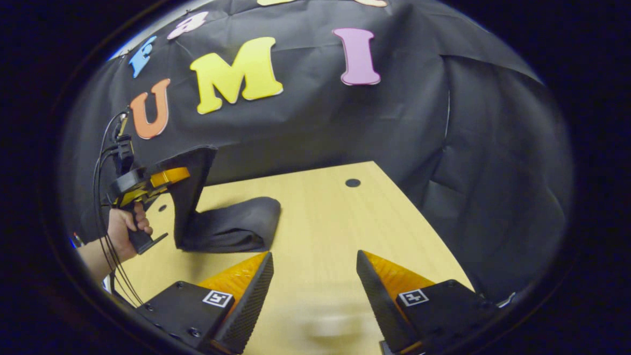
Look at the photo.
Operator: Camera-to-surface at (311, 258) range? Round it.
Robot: 34 cm
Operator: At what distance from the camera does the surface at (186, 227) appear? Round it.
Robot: 38 cm
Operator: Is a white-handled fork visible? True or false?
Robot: False
